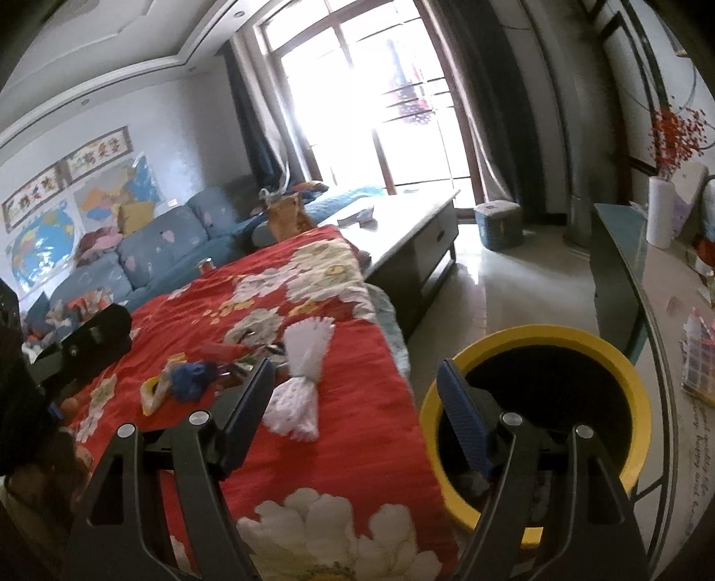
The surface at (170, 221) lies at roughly 2.26 m from the camera.
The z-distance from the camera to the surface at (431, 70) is 1.58 m.
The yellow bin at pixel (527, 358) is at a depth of 0.31 m.
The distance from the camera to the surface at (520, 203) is 1.53 m.
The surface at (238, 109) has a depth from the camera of 2.24 m.
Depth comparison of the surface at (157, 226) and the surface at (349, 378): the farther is the surface at (157, 226).
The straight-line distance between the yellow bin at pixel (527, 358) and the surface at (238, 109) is 3.18 m.
